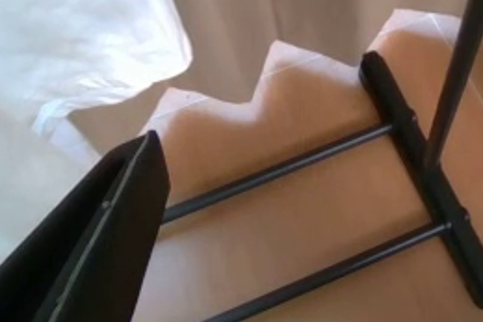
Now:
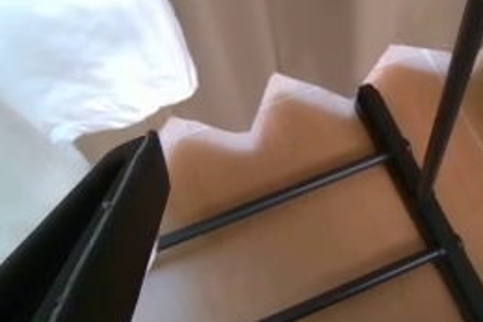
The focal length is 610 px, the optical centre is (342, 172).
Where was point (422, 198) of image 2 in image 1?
[428, 169]
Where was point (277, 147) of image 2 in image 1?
[279, 117]
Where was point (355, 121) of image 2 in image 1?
[359, 90]
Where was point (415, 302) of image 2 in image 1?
[420, 276]
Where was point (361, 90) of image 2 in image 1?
[365, 57]
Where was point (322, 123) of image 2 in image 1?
[325, 92]
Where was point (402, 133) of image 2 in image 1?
[407, 102]
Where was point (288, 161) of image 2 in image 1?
[291, 132]
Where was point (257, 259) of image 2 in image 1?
[259, 233]
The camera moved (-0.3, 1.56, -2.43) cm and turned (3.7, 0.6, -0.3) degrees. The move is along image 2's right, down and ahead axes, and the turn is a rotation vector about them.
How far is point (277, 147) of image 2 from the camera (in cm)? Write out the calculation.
Match in image 1: (279, 117)
Lens distortion: small
With the camera's turn undone = (279, 117) rotated by (-3.7, -0.6, 0.3) degrees = (273, 156)
Disparity in y = 156 - 147 = 9 px, too small to triangulate
Depth: about 94.8 cm
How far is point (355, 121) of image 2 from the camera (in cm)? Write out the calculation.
Match in image 1: (359, 90)
Lens distortion: small
With the camera's turn undone = (359, 90) rotated by (-3.7, -0.6, 0.3) degrees = (353, 130)
Disparity in y = 130 - 121 = 9 px, too small to triangulate
Depth: about 97.0 cm
